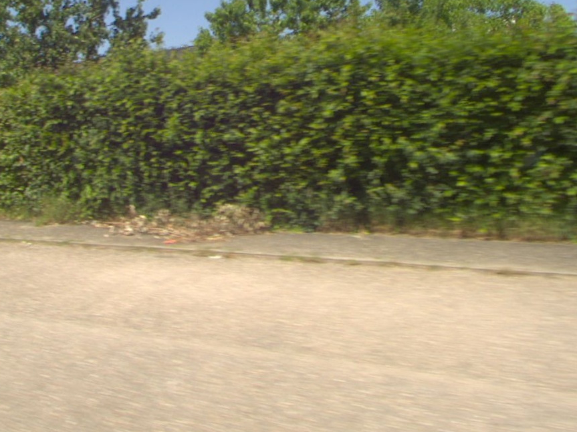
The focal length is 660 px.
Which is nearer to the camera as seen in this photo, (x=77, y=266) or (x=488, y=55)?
(x=77, y=266)

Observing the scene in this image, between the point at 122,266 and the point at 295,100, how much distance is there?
3.02m

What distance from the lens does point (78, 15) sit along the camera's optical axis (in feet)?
40.9

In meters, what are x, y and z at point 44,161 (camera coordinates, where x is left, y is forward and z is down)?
(3.88, 9.99, -0.81)

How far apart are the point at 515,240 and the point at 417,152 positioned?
135 cm

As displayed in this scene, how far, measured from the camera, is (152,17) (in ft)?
47.1

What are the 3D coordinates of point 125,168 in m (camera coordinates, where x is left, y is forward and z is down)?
(2.41, 9.48, -0.66)

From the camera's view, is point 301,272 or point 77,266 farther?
point 77,266

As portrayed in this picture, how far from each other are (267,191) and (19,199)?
443cm

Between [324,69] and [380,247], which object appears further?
[324,69]

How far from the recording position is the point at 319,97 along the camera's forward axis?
8.40 meters

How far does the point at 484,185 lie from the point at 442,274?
2.01 metres

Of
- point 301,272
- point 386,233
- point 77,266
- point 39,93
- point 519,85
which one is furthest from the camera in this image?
point 39,93

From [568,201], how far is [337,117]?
2.62 meters

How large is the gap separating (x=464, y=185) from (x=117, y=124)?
481 cm

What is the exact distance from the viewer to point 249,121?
868 centimetres

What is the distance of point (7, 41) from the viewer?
517 inches

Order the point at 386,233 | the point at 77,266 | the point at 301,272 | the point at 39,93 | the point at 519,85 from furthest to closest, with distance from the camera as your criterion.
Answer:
the point at 39,93
the point at 386,233
the point at 519,85
the point at 77,266
the point at 301,272

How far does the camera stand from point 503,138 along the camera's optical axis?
774cm

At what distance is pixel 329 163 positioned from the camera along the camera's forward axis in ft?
27.5

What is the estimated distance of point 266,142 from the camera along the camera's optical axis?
874cm

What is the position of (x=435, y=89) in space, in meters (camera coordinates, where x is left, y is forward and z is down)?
(-1.68, 7.96, -1.43)

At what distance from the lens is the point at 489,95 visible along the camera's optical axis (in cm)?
773
